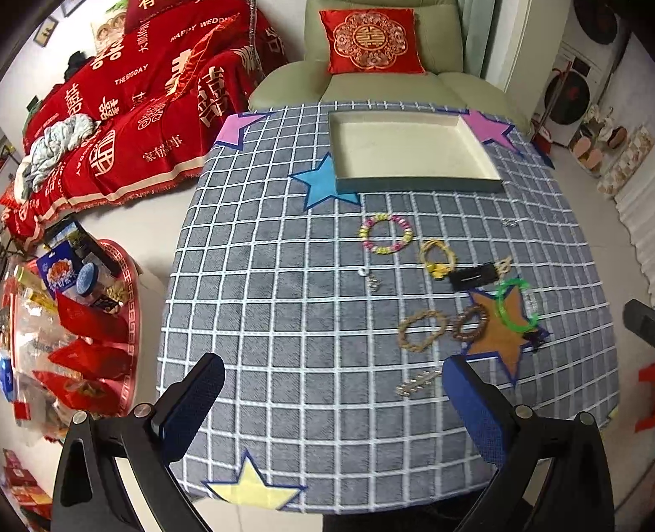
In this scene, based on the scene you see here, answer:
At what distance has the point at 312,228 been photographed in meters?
0.36

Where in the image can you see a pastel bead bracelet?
[386,234]

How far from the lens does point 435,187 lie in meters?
0.38

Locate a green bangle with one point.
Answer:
(516, 307)

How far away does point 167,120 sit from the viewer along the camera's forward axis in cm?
84.5

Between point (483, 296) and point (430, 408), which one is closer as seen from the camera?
point (430, 408)

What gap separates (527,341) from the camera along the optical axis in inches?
10.42

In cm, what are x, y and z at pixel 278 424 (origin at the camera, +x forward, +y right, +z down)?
(25.1, -5.7, 17.8)

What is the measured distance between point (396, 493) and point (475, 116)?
0.77 metres

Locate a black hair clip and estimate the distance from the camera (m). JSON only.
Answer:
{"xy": [474, 277], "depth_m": 0.312}

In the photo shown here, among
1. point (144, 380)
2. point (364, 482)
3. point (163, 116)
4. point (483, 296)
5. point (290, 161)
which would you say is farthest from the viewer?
point (163, 116)

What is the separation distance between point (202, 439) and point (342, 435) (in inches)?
6.86

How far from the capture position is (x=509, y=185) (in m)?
0.38

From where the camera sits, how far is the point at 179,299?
327mm

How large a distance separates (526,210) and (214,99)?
1051mm

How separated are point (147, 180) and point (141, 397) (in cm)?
109.0

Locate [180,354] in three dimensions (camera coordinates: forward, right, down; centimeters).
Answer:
(29.2, -19.7, 11.5)

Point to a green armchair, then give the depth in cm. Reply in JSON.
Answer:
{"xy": [395, 88], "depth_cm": 74.2}

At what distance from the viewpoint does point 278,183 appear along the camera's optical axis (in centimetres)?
41.2

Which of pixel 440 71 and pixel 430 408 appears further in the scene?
pixel 440 71

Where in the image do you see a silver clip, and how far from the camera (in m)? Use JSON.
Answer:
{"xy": [415, 382], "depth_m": 0.261}

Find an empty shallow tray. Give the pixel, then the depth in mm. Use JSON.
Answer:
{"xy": [417, 185], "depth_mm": 373}

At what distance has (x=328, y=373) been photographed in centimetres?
27.5
